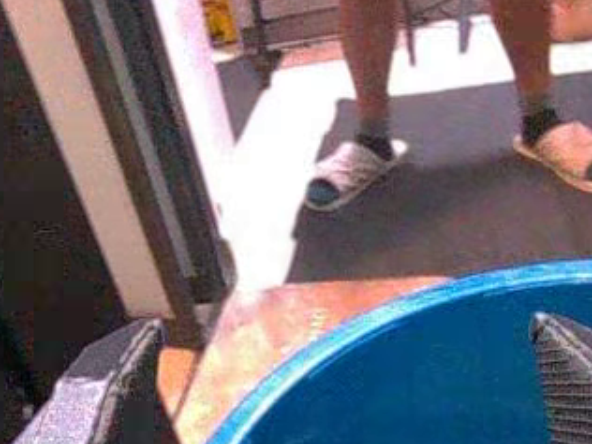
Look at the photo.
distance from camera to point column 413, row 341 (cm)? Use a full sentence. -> Along the camera's viewing axis, point column 413, row 341 is 31.9cm out.
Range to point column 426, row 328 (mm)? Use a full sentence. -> Point column 426, row 328 lies at roughly 319mm from the camera.
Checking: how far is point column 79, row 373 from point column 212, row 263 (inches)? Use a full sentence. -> The distance of point column 79, row 373 from point column 212, row 263 is about 45.8in.
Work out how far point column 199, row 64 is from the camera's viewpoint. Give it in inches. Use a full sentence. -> In camera coordinates, point column 199, row 64 has a depth of 49.6in.
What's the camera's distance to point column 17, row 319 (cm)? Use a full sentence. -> In camera coordinates, point column 17, row 319 has a depth of 31.8cm.
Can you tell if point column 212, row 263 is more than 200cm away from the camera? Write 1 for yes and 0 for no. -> 0
